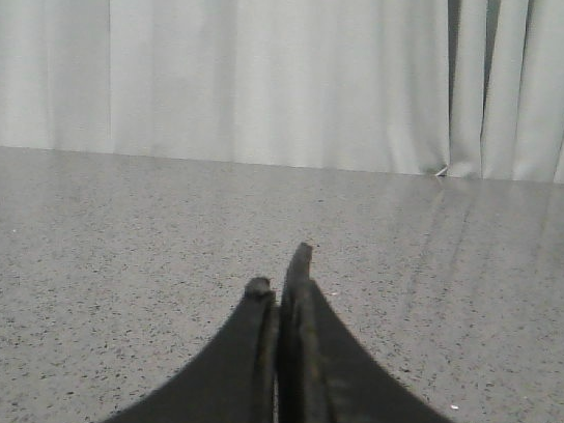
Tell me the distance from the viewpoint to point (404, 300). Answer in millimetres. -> 386 mm
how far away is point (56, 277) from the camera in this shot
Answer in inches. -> 15.0 in
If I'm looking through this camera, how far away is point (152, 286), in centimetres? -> 37.7 cm
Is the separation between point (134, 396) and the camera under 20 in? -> yep
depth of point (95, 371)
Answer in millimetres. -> 279 mm
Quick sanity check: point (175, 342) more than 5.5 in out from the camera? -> yep
